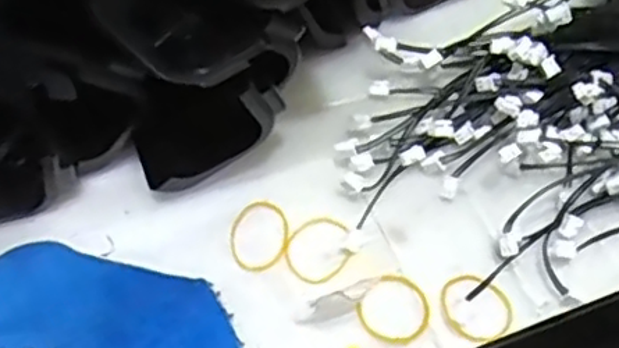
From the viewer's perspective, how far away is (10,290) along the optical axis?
1.044 feet

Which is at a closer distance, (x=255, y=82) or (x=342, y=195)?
(x=255, y=82)

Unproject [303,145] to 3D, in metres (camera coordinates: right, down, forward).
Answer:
(-0.002, -0.013, 0.369)

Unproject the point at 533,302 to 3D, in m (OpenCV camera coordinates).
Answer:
(0.094, 0.054, 0.322)

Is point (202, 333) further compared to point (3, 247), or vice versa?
point (3, 247)

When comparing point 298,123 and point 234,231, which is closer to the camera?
point 234,231

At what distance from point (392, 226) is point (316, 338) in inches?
2.47

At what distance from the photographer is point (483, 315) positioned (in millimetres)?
314

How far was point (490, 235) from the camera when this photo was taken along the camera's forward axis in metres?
0.34

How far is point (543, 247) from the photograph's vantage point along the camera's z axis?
1.078ft

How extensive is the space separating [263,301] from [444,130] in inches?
4.36

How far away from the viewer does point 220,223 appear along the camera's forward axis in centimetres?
33.8

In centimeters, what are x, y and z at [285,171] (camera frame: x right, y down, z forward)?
(-1.1, -0.1, 35.7)

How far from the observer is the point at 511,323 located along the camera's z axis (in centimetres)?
31.5

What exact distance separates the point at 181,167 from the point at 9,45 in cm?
8.1

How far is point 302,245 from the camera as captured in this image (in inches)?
13.24

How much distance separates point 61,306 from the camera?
31.3cm

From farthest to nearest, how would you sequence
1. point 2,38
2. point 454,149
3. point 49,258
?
point 454,149 → point 49,258 → point 2,38

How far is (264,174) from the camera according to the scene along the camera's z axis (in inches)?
13.98

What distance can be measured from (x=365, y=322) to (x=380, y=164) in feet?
0.25

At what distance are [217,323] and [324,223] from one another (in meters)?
0.07

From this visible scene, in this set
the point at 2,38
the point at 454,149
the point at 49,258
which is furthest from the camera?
the point at 454,149

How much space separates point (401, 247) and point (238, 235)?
0.07m
